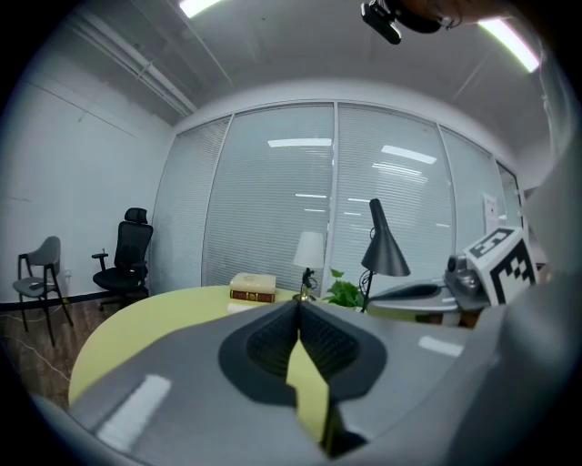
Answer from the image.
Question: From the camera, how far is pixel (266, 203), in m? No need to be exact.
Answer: approx. 1.06 m

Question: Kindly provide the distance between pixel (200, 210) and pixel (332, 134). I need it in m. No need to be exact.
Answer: approx. 1.41 m

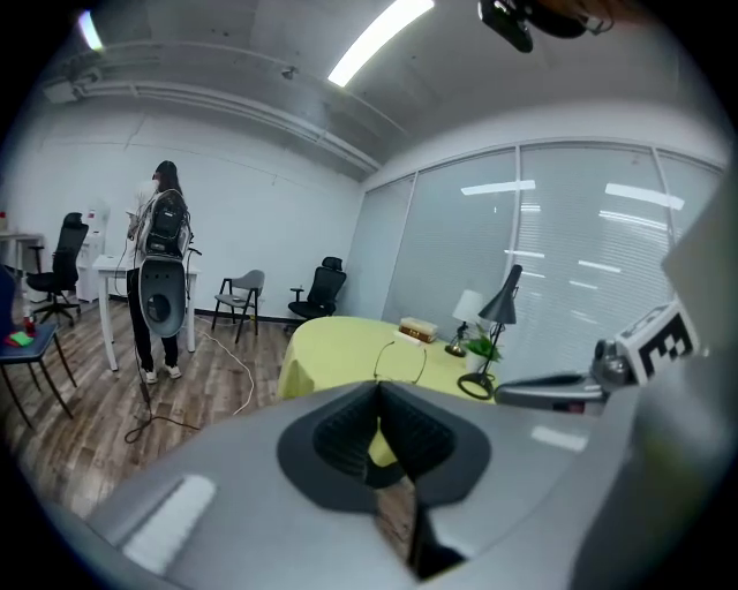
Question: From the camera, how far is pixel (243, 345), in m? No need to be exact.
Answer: approx. 1.65 m

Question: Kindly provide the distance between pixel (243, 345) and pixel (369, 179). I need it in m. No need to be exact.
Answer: approx. 3.06 m

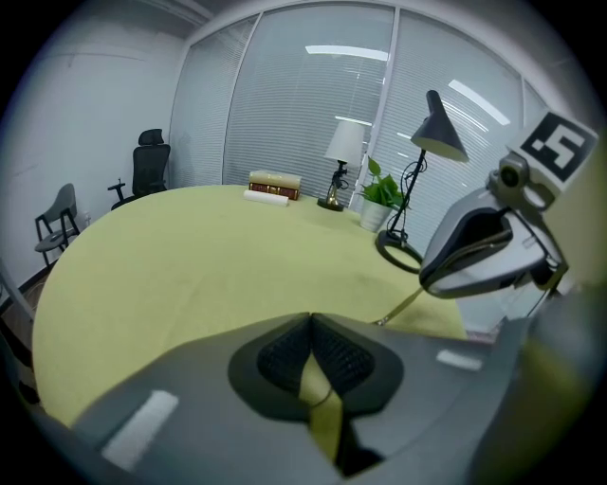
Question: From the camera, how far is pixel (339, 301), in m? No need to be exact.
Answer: approx. 0.18 m

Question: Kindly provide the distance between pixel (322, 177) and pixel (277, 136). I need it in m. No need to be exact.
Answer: approx. 0.43 m

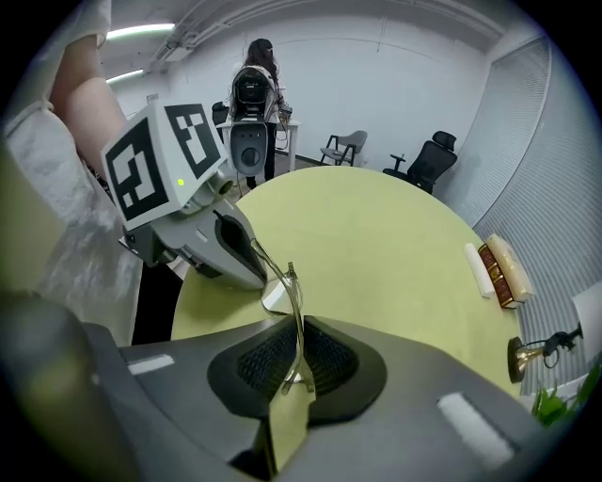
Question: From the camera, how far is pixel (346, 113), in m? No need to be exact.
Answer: approx. 1.64 m

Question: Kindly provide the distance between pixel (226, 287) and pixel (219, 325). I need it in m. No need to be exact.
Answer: approx. 0.05 m

